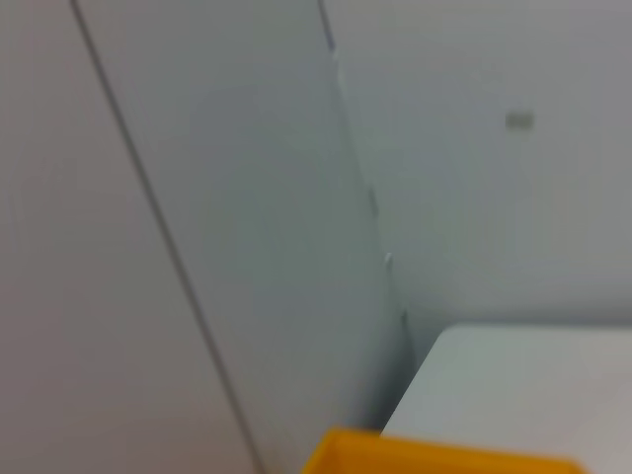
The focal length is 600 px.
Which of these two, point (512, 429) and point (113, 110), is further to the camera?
point (512, 429)

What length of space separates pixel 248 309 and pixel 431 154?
0.320 metres

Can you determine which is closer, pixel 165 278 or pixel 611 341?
pixel 165 278

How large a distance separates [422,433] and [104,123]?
0.452m

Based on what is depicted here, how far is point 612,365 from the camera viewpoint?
0.669 meters

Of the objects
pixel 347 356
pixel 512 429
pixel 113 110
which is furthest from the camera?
pixel 347 356

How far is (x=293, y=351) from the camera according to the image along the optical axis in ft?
1.983

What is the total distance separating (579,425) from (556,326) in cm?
17.5

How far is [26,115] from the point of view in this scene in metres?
0.361

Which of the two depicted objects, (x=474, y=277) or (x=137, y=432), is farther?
(x=474, y=277)

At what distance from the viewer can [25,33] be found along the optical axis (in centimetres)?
36.4

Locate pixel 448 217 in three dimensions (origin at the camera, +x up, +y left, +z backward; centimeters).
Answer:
(2.7, -17.3, -74.8)

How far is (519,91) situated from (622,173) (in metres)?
0.139

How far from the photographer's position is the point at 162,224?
0.452 m

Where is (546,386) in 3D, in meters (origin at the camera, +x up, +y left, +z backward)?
(-0.162, -0.260, -0.666)

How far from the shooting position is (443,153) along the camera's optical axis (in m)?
0.719

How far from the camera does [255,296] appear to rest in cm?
55.0

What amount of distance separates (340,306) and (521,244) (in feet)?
0.755

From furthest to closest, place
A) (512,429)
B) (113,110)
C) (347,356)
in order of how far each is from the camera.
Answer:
(347,356) → (512,429) → (113,110)

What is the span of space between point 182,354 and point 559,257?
468 mm

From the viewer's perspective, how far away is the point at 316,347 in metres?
0.648

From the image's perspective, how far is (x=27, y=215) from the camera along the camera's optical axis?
357 mm

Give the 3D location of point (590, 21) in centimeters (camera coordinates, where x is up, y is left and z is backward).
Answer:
(21.8, -27.9, -60.5)
